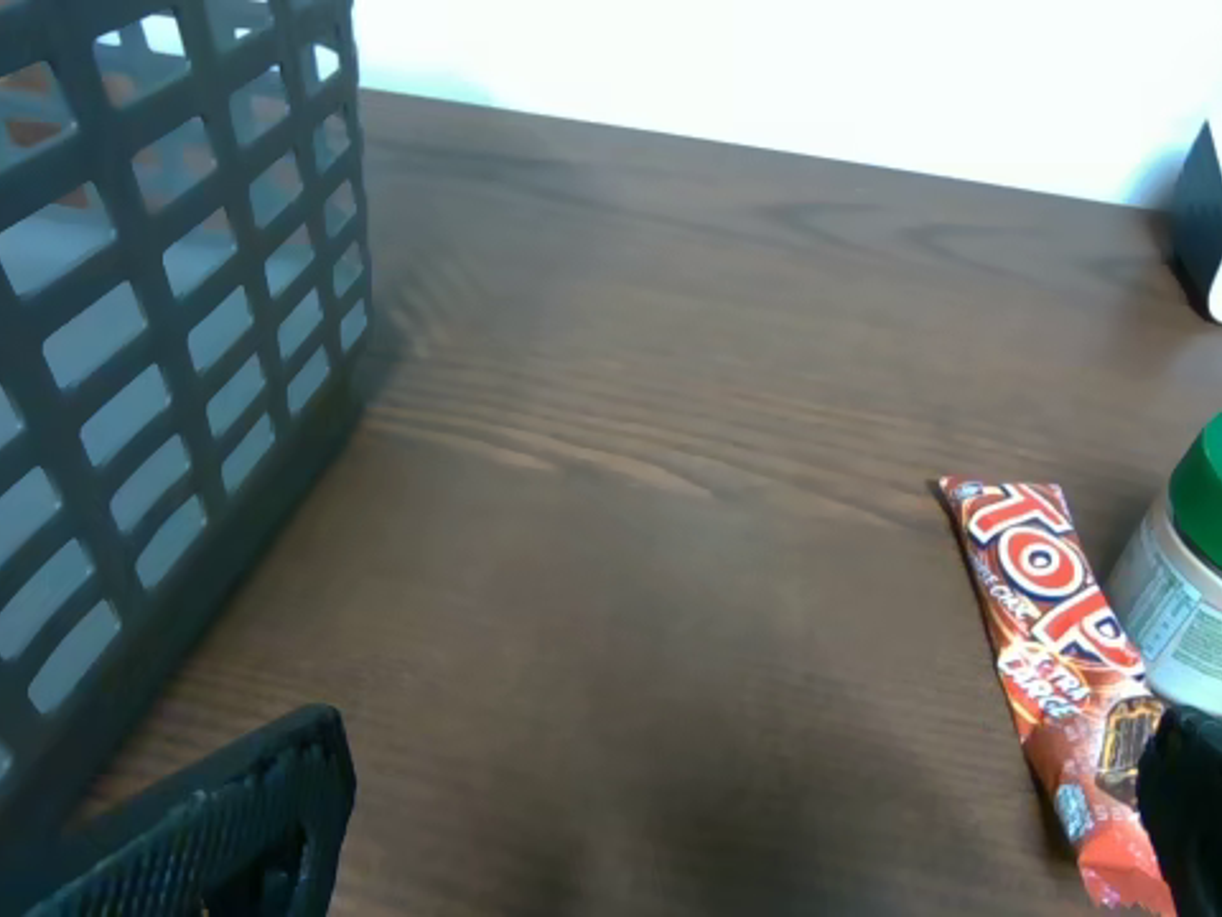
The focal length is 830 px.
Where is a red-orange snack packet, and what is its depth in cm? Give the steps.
Position in the image: (1085, 711)
Edge pixels: (1010, 711), (1141, 667)
Span in pixels = sqrt((1141 - 1010)^2 + (711 - 667)^2) = 138 px
Actual span ≈ 4.2 cm
Depth = focal length * actual span / span in pixels = 830 * 4.2 / 138 = 25.3 cm
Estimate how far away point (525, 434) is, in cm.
33.6
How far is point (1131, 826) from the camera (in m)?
0.21
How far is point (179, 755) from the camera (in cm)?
22.5
